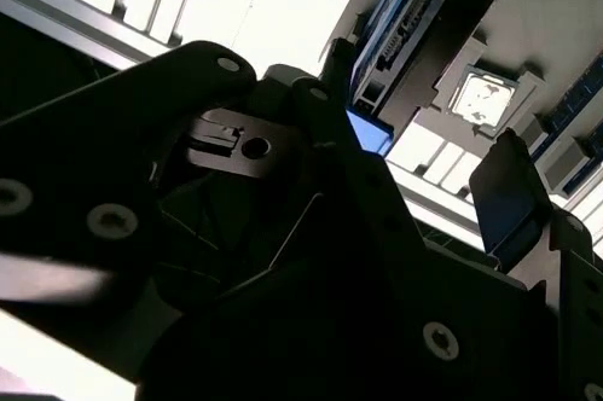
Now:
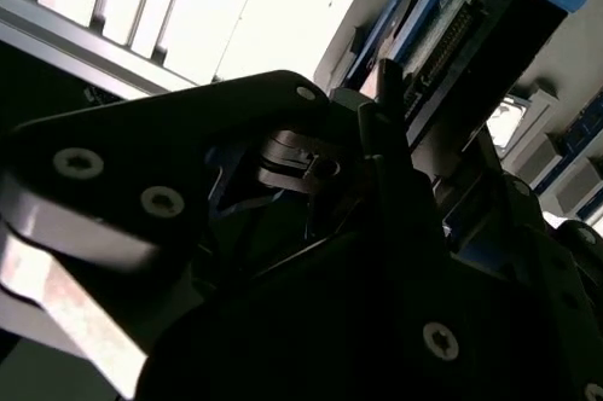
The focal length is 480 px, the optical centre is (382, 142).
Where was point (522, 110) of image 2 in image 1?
[511, 91]
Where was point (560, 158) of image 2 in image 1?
[546, 136]
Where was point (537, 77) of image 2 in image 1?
[525, 61]
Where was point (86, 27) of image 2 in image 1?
[109, 14]
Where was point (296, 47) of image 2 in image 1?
[300, 35]
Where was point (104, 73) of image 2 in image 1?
[124, 57]
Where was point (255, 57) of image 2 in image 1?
[264, 42]
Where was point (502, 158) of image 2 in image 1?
[492, 137]
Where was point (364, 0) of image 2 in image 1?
out of view
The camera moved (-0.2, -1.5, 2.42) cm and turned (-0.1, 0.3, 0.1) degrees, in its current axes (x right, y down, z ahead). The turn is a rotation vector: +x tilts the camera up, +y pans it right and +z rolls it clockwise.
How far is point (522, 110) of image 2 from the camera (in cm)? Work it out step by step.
Same point in image 1: (511, 91)
Lens distortion: small
With the camera's turn undone = (511, 91) rotated by (0.1, -0.3, -0.1) degrees = (508, 90)
Disparity in y = 90 - 110 = -20 px
Pixels from centre = 90 - 142 = -52 px
Depth = (focal length · move down - pixels from centre · move ahead) / disparity = (480 · (-1.5) - (-52) · 2.42) / (-20) = (-720 - (-125.84)) / (-20) = -594.16 / (-20) = 29.7 cm
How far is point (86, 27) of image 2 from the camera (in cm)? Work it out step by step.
Same point in image 1: (109, 14)
Lens distortion: small
With the camera's turn undone = (109, 14) rotated by (0.1, -0.3, -0.1) degrees = (105, 13)
Disparity in x = 105 - 86 = 19 px
Pixels from centre = 105 - 382 = -277 px
Depth = (focal length · move right - pixels from centre · move ahead) / disparity = (480 · (-0.2) - (-277) · 2.42) / 19 = (-96 - (-670.34)) / 19 = 574.34 / 19 = 30.2 cm
